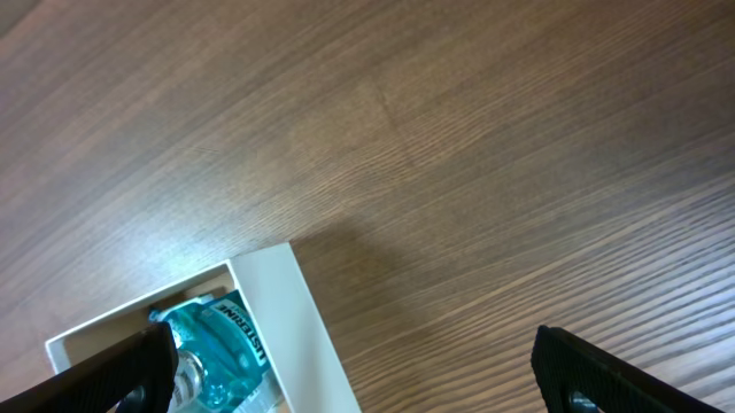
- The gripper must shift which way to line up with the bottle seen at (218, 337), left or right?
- left
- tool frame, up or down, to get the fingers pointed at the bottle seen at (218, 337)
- down
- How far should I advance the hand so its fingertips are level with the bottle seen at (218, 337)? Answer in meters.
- 0.110 m
